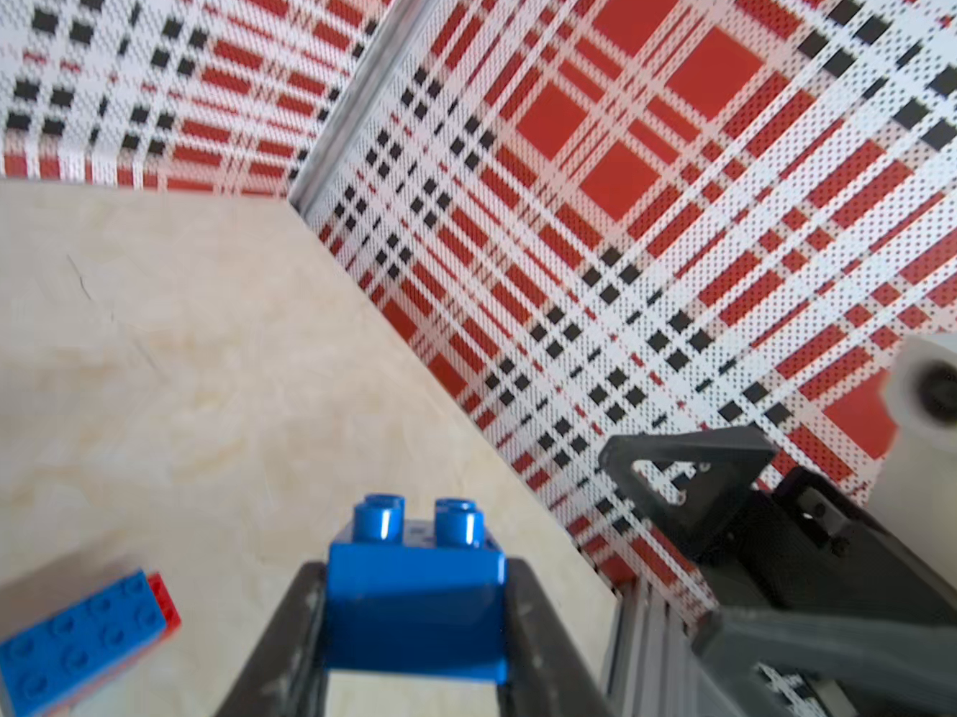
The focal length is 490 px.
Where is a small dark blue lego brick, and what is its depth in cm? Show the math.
Location: (414, 576)
Edge pixels: (326, 582), (503, 593)
Size in pixels = sqrt((503 - 326)^2 + (593 - 582)^2) = 177 px
Physical size ≈ 3.1 cm
Distance = focal length * physical size / size in pixels = 490 * 3.1 / 177 = 8.6 cm
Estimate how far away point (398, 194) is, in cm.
75.5
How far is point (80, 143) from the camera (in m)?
0.535
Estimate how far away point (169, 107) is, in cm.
57.3
